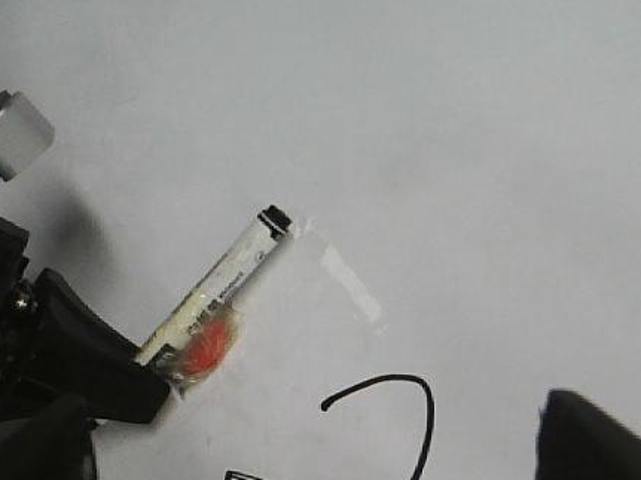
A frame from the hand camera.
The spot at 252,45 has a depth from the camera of 0.411 m.
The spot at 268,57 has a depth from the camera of 0.402 m.
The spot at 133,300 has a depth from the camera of 0.388 m.
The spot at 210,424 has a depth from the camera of 0.342 m.
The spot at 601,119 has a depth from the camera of 0.304 m.
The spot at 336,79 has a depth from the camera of 0.376 m.
